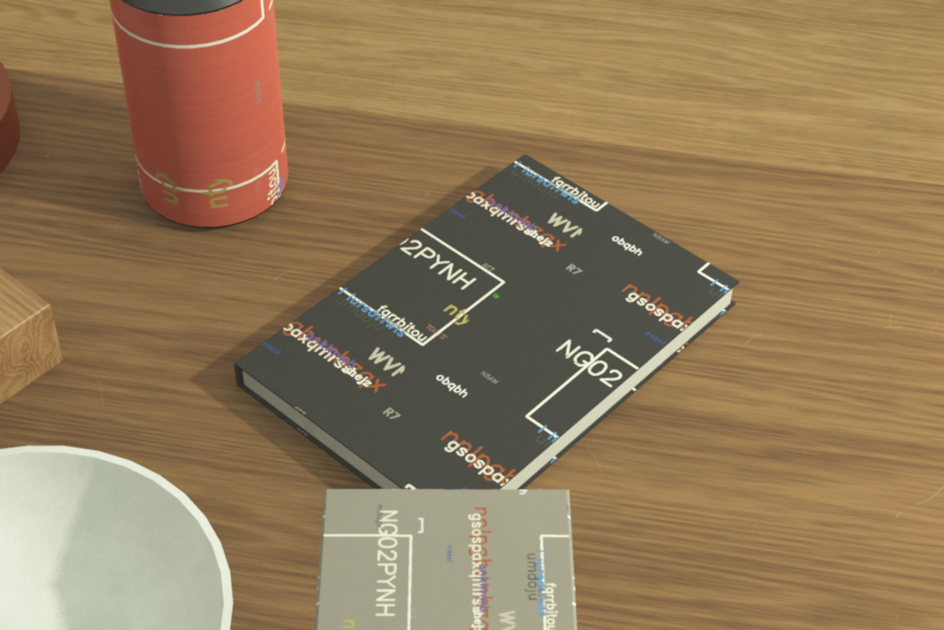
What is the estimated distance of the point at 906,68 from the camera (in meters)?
2.24

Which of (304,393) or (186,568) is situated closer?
(186,568)

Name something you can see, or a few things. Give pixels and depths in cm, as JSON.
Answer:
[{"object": "book", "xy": [487, 337], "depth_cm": 70.3}]

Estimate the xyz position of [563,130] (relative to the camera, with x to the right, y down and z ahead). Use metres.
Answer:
(0.114, -0.228, 2.150)

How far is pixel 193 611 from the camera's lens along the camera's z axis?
0.60 metres

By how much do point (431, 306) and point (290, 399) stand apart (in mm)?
75

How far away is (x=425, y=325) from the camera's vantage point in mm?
708

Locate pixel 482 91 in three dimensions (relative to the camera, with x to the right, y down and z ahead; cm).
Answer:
(1.4, -28.2, 220.1)

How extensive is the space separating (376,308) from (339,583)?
11.16 inches

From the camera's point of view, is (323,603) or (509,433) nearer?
(323,603)

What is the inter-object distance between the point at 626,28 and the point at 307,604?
1.76 meters

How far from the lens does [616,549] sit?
0.65 meters

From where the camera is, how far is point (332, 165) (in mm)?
797

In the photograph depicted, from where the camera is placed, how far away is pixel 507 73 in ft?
7.31

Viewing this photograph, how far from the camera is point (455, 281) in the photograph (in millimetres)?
726

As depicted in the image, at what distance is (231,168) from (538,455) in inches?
7.45

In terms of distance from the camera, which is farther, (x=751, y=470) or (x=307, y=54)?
(x=307, y=54)

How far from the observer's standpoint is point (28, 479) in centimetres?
62.7
